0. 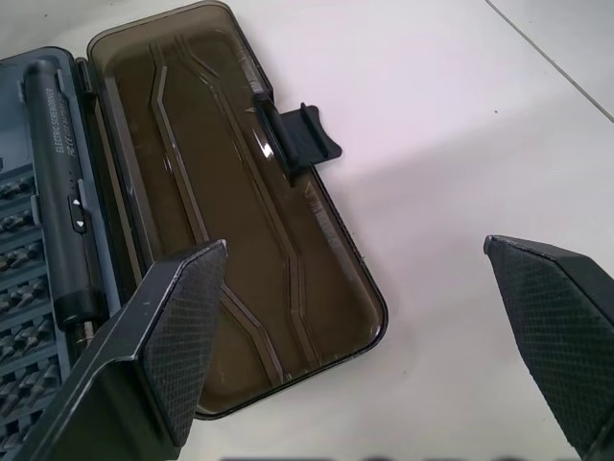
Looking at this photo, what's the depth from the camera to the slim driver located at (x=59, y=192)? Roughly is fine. ~16 cm.
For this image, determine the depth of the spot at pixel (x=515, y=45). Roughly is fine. ~23 cm.
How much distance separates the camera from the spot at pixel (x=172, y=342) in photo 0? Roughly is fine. ~7 cm.
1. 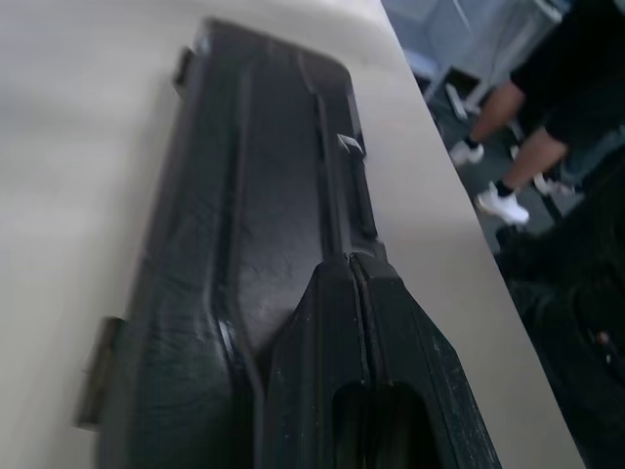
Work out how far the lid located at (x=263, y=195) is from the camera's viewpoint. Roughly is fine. ~13 cm.
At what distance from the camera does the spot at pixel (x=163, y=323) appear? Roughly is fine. ~9 cm.
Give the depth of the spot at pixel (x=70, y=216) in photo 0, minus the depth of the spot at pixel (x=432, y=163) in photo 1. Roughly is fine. -10 cm.
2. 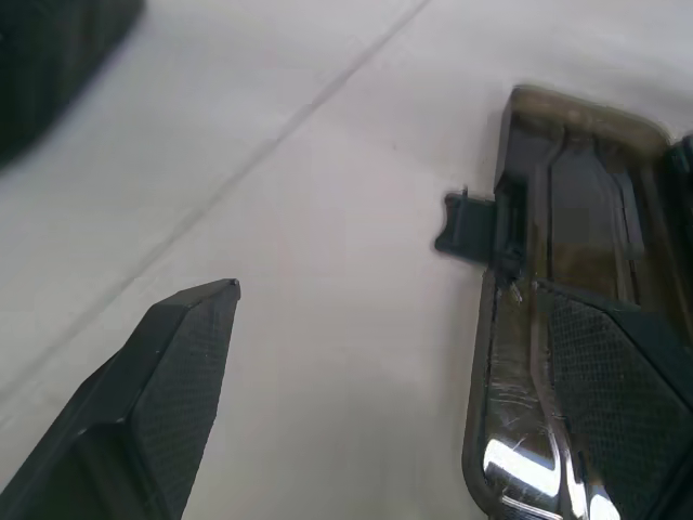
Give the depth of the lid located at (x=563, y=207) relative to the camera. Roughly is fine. ~18 cm.
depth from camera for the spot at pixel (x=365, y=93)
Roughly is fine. ~22 cm.
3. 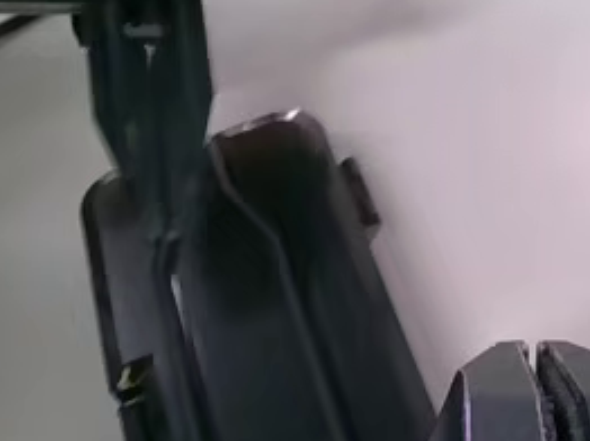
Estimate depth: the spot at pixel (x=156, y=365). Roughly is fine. ~26 cm.
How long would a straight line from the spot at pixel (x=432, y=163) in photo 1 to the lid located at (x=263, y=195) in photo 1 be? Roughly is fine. ~16 cm.
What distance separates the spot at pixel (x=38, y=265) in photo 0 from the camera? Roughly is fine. ~16 cm.
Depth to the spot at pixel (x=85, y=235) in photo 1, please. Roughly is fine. ~13 cm.
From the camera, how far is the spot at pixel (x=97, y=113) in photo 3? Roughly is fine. ~26 cm.
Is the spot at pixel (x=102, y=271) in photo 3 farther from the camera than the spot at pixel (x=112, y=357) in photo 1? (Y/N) Y.
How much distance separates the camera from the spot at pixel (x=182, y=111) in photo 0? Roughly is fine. ~20 cm.
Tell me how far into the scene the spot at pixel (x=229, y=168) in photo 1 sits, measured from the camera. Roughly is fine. ~13 cm.
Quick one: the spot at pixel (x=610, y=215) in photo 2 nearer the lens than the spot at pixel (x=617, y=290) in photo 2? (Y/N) N.
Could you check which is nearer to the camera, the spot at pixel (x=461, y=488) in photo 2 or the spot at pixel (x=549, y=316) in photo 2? The spot at pixel (x=549, y=316) in photo 2.
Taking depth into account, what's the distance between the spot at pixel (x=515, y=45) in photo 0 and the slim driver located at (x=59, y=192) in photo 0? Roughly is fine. ~26 cm.
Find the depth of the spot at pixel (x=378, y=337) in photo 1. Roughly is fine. ~6 cm.
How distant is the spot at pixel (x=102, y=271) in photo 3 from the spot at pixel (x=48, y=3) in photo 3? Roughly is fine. ~8 cm.
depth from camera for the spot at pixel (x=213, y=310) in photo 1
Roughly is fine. ~10 cm.
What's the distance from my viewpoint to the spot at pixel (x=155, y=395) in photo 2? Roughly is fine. ~6 cm.
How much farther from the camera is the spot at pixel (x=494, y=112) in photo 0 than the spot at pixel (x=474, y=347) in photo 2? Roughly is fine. 7 cm.
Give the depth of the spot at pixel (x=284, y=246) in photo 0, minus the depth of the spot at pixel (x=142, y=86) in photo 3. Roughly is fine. -9 cm.
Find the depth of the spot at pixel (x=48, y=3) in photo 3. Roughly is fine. ~29 cm.
